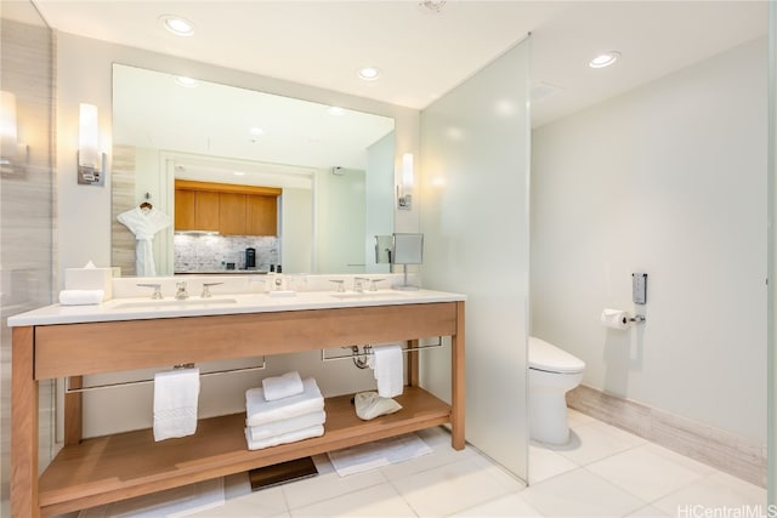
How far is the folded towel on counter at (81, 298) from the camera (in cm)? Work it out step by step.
Opposite edges: (58, 297), (104, 297)
True span ≈ 18.9 cm
Span in pixels = 104 - 58 = 46 px
Focal length ≈ 360 px
Depth = focal length × true span / span in pixels = 360 × 18.9 / 46 = 147.9 cm
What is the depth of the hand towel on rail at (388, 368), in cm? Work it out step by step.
Opposite edges: (386, 345), (386, 398)
True span ≈ 27.2 cm
Span in pixels = 398 - 345 = 53 px
Depth = focal length × true span / span in pixels = 360 × 27.2 / 53 = 184.8 cm
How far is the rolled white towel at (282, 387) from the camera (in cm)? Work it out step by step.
Opposite edges: (262, 391), (302, 381)
True span ≈ 20.6 cm
Span in pixels = √((302 - 262)² + (391 - 381)²) = 41 px
Depth = focal length × true span / span in pixels = 360 × 20.6 / 41 = 180.9 cm
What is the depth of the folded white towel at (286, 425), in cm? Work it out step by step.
Opposite edges: (250, 434), (325, 417)
True span ≈ 36.2 cm
Span in pixels = √((325 - 250)² + (434 - 417)²) = 77 px
Depth = focal length × true span / span in pixels = 360 × 36.2 / 77 = 169.2 cm
